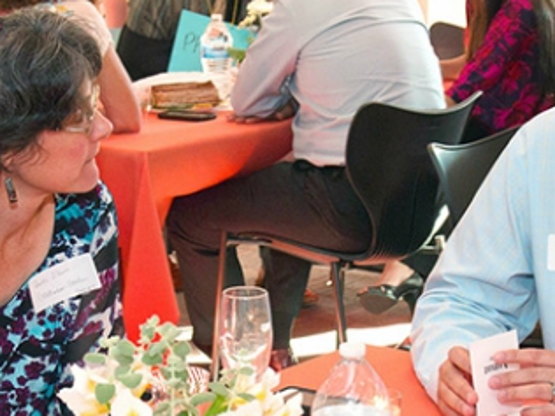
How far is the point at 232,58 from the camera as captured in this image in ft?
16.3

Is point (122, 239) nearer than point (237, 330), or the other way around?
point (237, 330)

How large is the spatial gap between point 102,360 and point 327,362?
77 centimetres

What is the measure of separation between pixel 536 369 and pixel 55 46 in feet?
3.25

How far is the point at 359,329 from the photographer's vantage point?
505 cm

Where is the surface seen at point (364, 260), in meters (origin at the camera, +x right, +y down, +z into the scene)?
(0.27, 0.17, 4.20)

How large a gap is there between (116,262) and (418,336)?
0.60 m

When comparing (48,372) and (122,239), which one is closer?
(48,372)

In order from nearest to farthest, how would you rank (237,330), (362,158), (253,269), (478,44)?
1. (237,330)
2. (362,158)
3. (478,44)
4. (253,269)

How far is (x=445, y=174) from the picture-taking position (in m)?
3.15

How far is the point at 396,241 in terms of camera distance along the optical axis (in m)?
4.13

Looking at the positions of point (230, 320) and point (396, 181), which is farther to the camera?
point (396, 181)

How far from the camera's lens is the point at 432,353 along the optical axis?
83.7 inches

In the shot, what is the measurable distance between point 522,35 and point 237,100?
1.00 m

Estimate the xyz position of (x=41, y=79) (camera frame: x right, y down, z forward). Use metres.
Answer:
(-0.40, -0.22, 2.29)

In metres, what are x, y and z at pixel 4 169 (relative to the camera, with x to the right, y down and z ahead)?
(-0.46, -0.07, 2.29)

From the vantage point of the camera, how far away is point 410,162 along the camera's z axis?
13.0 ft

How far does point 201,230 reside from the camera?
4498 mm

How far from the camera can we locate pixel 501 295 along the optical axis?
93.7 inches

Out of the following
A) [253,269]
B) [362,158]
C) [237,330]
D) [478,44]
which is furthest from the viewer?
[253,269]

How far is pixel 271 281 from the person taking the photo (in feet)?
15.5

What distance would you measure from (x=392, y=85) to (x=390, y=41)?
143 millimetres

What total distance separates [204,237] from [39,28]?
87.4 inches
